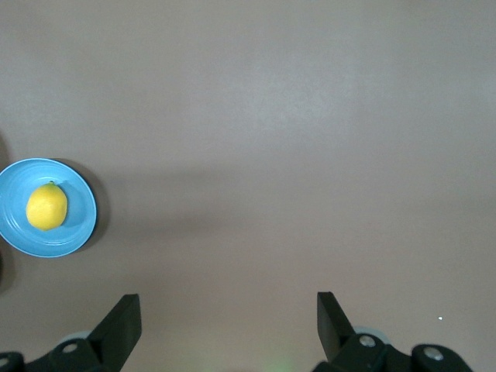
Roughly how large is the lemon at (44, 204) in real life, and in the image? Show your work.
Real size ≈ 7.8 cm
Edges: (37, 188), (56, 227)
Size in the image = √((56 - 37)² + (227 - 188)²) = 43 px
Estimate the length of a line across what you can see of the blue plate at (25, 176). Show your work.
Real size ≈ 19.9 cm
Edges: (48, 159), (48, 256)
Size in the image = 256 - 159 = 97 px
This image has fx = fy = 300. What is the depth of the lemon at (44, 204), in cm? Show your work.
Distance from the camera = focal length × real size / size in the image = 300 × 7.8 / 43 = 54.4 cm
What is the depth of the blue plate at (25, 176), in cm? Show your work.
Distance from the camera = focal length × real size / size in the image = 300 × 19.9 / 97 = 61.5 cm
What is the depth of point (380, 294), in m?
0.668
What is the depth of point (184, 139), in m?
0.586
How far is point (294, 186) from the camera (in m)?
0.613
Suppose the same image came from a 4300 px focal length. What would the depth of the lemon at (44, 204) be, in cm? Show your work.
Distance from the camera = focal length × real size / size in the image = 4300 × 7.8 / 43 = 780.0 cm
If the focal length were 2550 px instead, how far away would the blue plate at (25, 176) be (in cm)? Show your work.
Distance from the camera = focal length × real size / size in the image = 2550 × 19.9 / 97 = 523.1 cm
